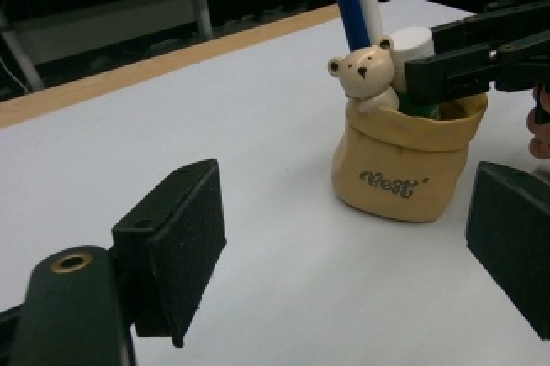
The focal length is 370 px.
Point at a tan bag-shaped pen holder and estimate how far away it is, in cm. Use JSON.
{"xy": [402, 153], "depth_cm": 20.0}
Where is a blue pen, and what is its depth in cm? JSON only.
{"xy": [355, 29], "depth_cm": 19.5}
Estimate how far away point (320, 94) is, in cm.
36.1
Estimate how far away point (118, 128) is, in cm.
31.4
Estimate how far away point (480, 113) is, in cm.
19.0
